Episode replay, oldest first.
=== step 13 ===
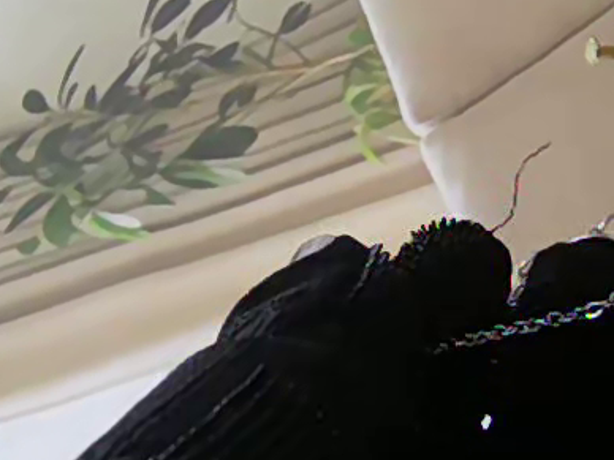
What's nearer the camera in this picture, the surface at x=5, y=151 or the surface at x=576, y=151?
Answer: surface at x=576, y=151
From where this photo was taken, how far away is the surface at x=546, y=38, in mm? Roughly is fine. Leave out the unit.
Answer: 598
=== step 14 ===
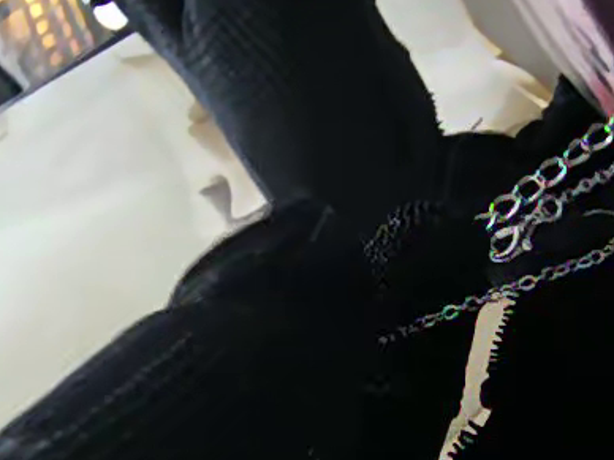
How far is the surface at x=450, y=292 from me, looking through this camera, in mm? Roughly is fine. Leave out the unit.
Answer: 109
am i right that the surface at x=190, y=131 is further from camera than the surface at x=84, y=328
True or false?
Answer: true
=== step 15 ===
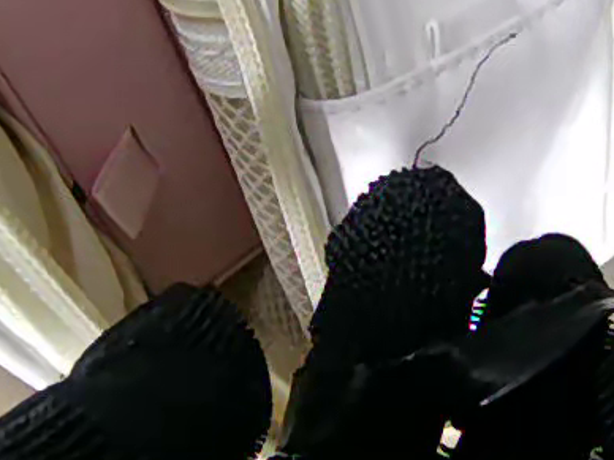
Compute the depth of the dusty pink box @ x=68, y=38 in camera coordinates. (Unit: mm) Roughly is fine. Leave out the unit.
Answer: 146
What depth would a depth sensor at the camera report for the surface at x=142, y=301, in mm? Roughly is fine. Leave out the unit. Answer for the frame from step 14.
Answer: 805
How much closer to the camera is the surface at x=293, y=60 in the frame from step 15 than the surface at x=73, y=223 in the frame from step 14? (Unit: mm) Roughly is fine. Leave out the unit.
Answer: 776
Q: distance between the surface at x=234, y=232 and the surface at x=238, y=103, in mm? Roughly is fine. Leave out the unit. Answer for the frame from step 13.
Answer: 115
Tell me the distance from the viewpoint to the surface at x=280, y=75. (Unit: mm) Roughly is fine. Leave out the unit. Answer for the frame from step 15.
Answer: 139
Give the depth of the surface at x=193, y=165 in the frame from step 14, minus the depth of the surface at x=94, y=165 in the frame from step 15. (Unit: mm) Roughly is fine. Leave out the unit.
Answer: 754
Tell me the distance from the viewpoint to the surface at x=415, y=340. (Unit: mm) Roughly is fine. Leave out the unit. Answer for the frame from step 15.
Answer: 106
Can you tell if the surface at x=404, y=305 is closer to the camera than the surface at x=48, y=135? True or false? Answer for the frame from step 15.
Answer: true
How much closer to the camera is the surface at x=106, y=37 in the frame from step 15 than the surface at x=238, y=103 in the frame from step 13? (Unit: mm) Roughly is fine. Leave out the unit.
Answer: 499
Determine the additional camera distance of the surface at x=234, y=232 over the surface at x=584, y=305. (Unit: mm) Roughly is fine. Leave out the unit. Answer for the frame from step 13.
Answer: 474
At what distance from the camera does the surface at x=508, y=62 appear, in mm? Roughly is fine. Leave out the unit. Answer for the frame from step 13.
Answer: 597
